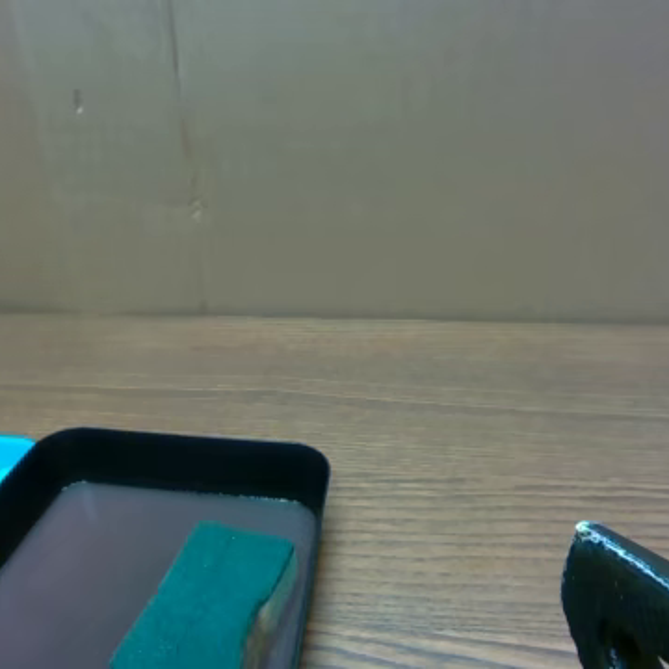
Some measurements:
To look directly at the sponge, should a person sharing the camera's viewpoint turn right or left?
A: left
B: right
A: left
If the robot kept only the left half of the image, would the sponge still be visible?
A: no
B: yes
B: yes
